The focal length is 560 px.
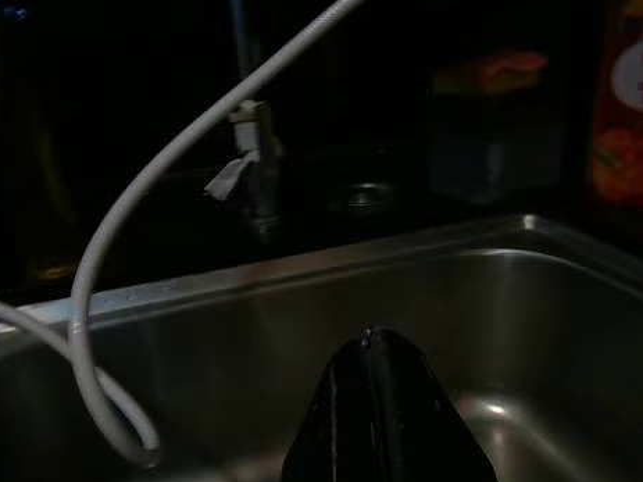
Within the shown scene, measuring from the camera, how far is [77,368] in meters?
0.293

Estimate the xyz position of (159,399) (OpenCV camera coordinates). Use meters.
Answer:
(-0.136, 0.132, 0.459)

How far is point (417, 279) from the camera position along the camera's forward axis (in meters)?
0.500

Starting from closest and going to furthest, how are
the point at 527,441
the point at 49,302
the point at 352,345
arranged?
the point at 352,345
the point at 49,302
the point at 527,441

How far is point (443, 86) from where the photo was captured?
52.3 cm

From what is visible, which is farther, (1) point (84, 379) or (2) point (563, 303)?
(2) point (563, 303)

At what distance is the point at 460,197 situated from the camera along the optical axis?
55.1 centimetres

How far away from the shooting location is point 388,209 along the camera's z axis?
0.534m

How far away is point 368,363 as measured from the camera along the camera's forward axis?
8.7cm

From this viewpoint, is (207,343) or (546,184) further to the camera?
(546,184)

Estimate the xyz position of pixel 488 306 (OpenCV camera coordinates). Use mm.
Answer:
(150, 60, 508)

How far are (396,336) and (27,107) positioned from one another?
0.404 meters

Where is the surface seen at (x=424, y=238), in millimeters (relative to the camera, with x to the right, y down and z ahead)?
(92, -2, 511)

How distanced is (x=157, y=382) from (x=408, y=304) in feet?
0.744

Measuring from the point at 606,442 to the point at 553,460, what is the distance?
5.5 cm

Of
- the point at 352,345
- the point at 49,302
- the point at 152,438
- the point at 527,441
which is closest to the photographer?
the point at 352,345

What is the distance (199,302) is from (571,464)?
340 millimetres

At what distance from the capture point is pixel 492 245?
1.650ft

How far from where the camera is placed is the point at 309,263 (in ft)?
1.594

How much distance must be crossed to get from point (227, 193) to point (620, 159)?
33.4 centimetres

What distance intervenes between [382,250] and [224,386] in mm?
182

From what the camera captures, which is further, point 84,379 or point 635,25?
point 635,25

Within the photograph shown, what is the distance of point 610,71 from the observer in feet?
1.518
